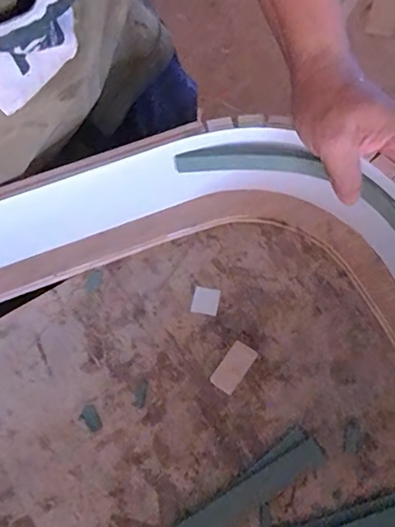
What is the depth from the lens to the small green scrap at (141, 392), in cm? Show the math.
Opposite edges: (143, 380), (138, 408)
Real size across the line of sight: about 2.4 cm
Apparent size = sqrt((143 - 138)^2 + (408 - 380)^2) = 28 px
Focal length: about 480 px
Depth = focal length * real size / apparent size = 480 * 2.4 / 28 = 41.1 cm
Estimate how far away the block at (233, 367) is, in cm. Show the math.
Opposite edges: (248, 346), (218, 389)
Real size across the line of sight: about 4.4 cm
Apparent size = sqrt((248 - 218)^2 + (389 - 346)^2) = 52 px
Depth = focal length * real size / apparent size = 480 * 4.4 / 52 = 40.6 cm
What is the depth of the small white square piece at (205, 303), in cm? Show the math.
Opposite edges: (192, 298), (219, 303)
Real size across the line of sight: about 2.5 cm
Apparent size = sqrt((219 - 192)^2 + (303 - 298)^2) = 27 px
Depth = focal length * real size / apparent size = 480 * 2.5 / 27 = 44.4 cm
